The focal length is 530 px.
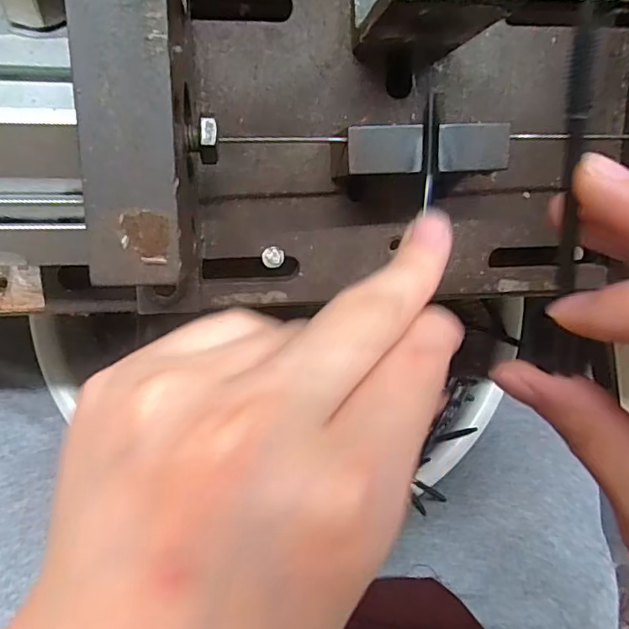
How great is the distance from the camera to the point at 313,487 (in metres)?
0.084

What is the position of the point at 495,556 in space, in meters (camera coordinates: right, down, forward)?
(0.118, 0.158, 0.346)

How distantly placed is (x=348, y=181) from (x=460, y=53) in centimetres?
5.7

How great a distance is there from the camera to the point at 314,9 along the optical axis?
0.177m

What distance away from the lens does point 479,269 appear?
0.203 meters

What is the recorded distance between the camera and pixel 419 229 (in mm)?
154

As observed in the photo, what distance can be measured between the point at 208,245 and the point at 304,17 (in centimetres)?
8.2

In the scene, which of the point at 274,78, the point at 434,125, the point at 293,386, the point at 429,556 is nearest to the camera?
the point at 293,386

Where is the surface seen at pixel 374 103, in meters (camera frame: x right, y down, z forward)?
(0.021, -0.073, 0.186)

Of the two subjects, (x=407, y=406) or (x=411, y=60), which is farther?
(x=411, y=60)

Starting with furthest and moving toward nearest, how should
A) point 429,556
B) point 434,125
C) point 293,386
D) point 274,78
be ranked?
point 429,556 > point 274,78 > point 434,125 > point 293,386

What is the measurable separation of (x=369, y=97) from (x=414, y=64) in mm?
19

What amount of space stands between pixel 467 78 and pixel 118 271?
0.139m

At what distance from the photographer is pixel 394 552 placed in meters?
0.360

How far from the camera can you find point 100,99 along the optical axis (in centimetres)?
11.0

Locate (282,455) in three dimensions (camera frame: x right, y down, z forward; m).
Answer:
(-0.005, 0.022, 0.085)

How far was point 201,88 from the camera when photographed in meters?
0.177

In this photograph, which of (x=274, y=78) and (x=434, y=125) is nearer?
(x=434, y=125)

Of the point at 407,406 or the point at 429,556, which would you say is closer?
the point at 407,406

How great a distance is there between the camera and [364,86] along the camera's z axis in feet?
0.605

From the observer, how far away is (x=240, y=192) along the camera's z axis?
7.33 inches

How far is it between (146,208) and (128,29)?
3.5cm

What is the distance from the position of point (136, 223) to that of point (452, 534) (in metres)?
0.323
